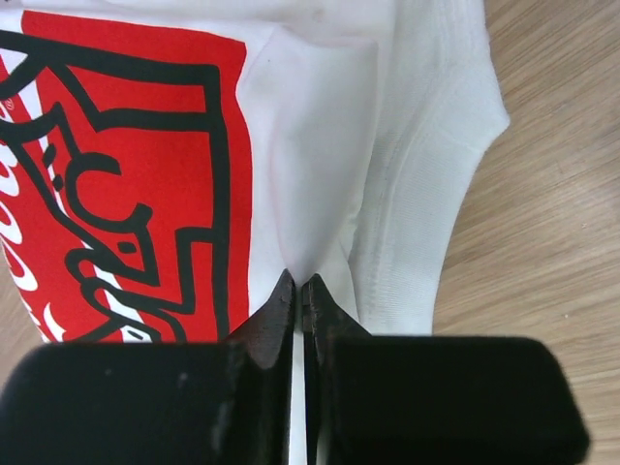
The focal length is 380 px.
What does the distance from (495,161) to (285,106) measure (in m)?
0.07

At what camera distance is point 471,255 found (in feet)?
0.47

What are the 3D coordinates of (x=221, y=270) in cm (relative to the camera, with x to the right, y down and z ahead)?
(-4.0, 1.6, 17.2)

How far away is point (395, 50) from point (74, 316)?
21.4 centimetres

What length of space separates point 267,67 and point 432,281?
101 millimetres

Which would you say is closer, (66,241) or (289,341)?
(289,341)

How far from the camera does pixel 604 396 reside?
0.15m

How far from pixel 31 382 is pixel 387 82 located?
12.3 cm

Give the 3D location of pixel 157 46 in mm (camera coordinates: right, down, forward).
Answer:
(-55, -67, 135)

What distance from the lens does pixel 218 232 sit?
6.36 inches

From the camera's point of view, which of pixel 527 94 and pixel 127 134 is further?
pixel 127 134

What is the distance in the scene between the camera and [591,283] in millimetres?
130

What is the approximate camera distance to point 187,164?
0.15m

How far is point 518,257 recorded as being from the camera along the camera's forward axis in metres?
0.14

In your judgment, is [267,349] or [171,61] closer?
[267,349]

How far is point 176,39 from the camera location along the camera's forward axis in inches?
5.22

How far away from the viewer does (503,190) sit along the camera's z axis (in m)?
0.13

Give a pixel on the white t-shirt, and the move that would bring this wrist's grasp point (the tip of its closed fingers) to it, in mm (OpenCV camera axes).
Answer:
(320, 145), offset (6, -48, -20)
